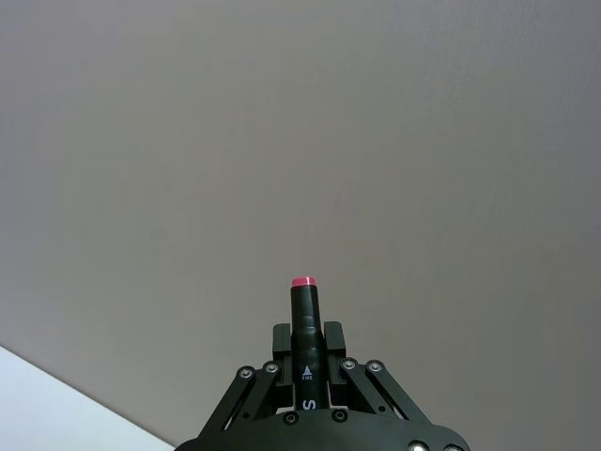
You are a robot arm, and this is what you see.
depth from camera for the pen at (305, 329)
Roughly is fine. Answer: Close to 0.15 metres.
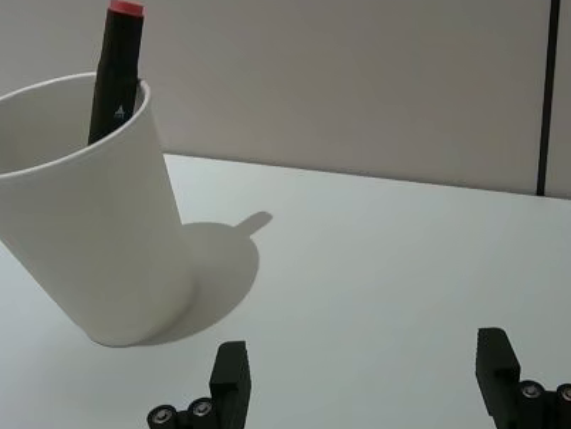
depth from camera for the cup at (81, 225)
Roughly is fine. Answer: Close to 0.24 metres.
